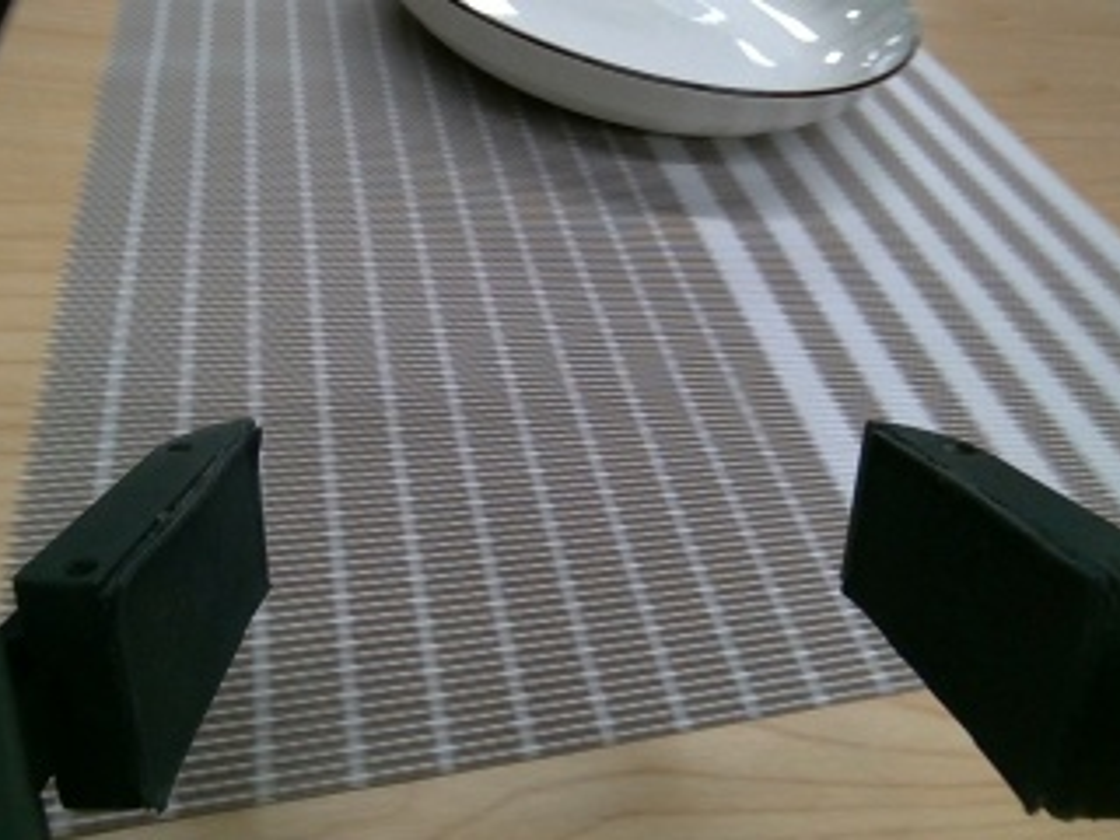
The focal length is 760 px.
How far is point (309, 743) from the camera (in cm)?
11.0
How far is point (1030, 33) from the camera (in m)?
0.34
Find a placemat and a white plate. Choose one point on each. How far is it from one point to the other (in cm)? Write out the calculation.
Placemat: at (565, 327), depth: about 17.1 cm
White plate: at (635, 78), depth: about 18.5 cm
Offset in the image plane: about 6.6 cm
Depth offset = 18.5 - 17.1 = 1.4 cm
Straight-line distance = sqrt(offset in the image plane^2 + depth offset^2) = sqrt(6.6^2 + 1.4^2) = 6.7 cm
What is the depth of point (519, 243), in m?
0.19
